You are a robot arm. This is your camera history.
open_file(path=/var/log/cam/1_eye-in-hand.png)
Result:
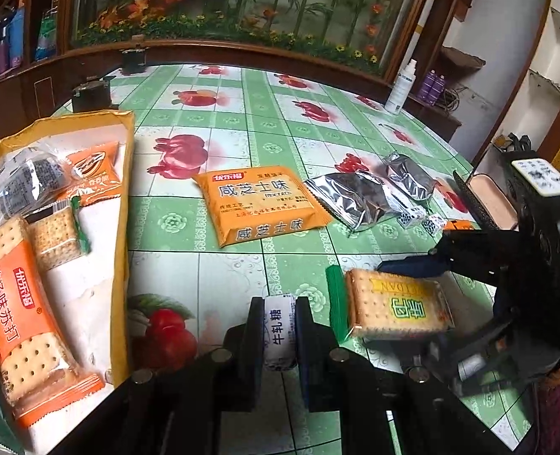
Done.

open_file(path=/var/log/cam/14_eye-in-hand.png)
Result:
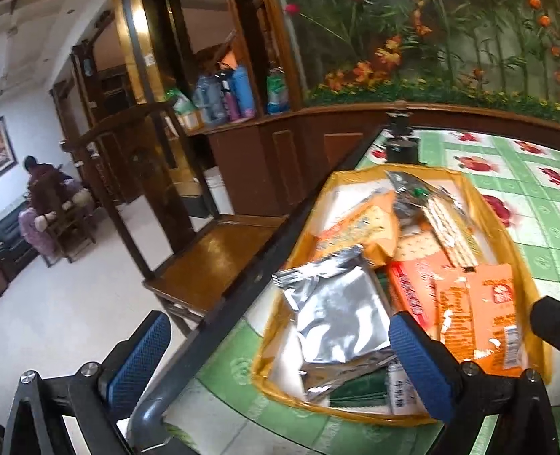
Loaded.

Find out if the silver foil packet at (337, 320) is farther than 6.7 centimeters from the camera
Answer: yes
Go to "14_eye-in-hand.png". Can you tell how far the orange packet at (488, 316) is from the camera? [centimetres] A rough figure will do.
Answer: 12
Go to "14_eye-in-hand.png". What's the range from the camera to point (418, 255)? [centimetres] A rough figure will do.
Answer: 19
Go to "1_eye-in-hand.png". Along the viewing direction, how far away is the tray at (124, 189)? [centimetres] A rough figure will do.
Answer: 14
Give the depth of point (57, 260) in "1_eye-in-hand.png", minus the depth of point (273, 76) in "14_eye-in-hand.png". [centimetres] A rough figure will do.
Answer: -123
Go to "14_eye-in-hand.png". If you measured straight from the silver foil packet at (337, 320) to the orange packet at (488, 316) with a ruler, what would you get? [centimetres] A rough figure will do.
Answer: 10
